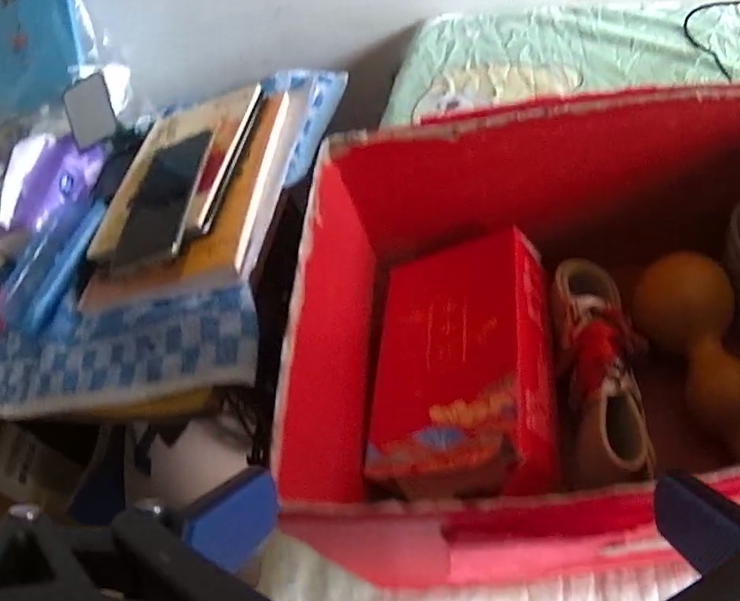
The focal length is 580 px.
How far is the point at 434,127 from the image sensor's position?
0.27 metres

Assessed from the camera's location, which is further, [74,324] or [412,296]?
[74,324]

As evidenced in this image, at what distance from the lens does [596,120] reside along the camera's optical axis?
0.26 meters

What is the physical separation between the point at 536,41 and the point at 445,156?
34.3cm

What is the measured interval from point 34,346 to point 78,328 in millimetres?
60

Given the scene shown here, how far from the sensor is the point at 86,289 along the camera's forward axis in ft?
1.71

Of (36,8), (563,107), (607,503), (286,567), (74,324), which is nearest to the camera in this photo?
(607,503)

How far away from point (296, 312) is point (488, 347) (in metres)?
0.10

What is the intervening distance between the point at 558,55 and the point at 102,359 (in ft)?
1.64

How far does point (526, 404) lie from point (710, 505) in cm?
14.8

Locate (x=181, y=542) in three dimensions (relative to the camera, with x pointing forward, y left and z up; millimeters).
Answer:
(83, 31, -37)

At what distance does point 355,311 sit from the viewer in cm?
29.8

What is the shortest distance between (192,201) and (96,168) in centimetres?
27.1

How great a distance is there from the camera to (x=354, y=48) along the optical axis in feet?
2.23

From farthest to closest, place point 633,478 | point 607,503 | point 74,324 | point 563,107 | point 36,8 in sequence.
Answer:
1. point 36,8
2. point 74,324
3. point 563,107
4. point 633,478
5. point 607,503

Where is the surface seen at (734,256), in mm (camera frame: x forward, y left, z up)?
(258, -186, 25)

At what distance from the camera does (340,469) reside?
0.24 m

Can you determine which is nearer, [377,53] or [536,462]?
[536,462]

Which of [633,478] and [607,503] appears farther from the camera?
[633,478]

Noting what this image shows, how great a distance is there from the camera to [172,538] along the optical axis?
0.278 feet

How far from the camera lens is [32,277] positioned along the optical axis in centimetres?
51.8

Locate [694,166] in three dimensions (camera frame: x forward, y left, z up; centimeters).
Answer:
(27.1, -17.0, 7.5)

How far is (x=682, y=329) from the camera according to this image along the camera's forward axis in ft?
0.85
